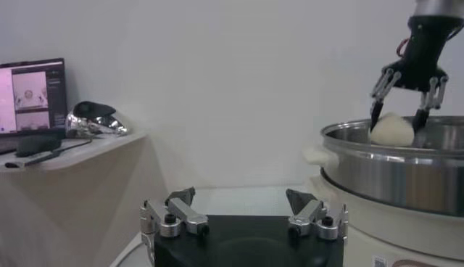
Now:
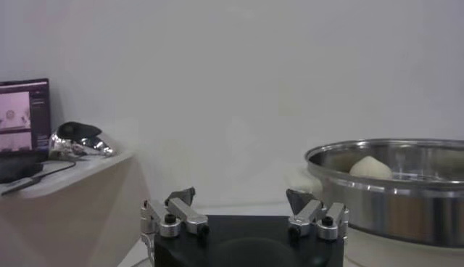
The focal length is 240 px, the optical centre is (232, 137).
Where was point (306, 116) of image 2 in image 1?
[320, 96]
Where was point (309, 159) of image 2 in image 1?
[326, 134]
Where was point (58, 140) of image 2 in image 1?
[74, 119]
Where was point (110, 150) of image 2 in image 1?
[124, 129]
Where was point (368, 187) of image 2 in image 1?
[388, 158]
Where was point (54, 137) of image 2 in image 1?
[70, 116]
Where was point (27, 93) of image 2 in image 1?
[43, 73]
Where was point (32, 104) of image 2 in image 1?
[48, 84]
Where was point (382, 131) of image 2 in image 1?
[400, 112]
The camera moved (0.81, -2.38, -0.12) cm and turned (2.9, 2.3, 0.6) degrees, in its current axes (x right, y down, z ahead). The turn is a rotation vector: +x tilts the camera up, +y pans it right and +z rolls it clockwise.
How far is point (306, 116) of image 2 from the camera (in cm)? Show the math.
Same point in image 1: (320, 96)
Lens distortion: small
Without the rotation = (320, 96) rotated by (-2.9, -2.3, -0.6) degrees = (308, 108)
Disparity in y = 108 - 116 = -8 px, too small to triangulate
Depth ≈ 72.2 cm
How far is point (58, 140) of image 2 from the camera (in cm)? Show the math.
Same point in image 1: (74, 119)
Lens distortion: small
Without the rotation = (74, 119) rotated by (-2.9, -2.3, -0.6) degrees = (60, 133)
Disparity in y = 133 - 140 = -7 px, too small to triangulate
Depth ≈ 73.0 cm
